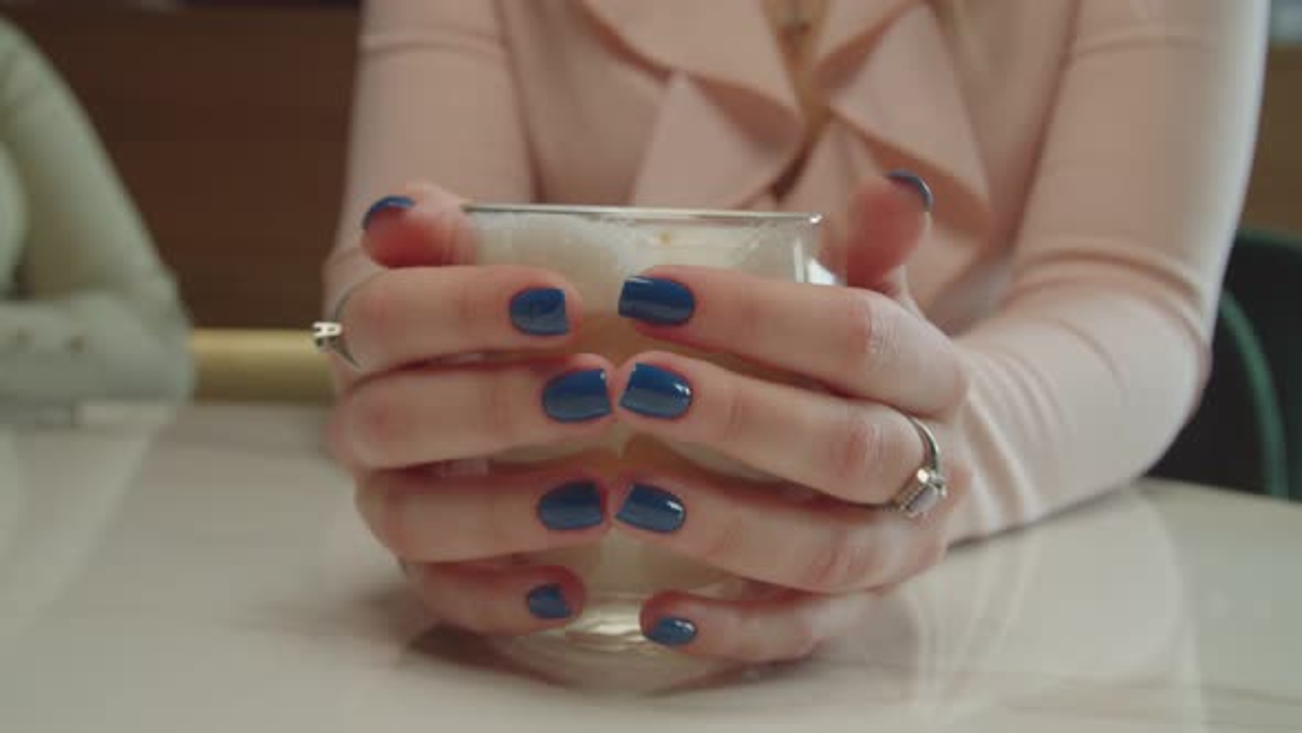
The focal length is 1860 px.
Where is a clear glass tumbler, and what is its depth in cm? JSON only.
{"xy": [616, 338], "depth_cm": 40.8}
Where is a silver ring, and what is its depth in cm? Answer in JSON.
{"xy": [923, 480], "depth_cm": 41.5}
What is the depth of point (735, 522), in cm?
40.2
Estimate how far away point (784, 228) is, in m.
0.400
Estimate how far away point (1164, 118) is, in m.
0.610
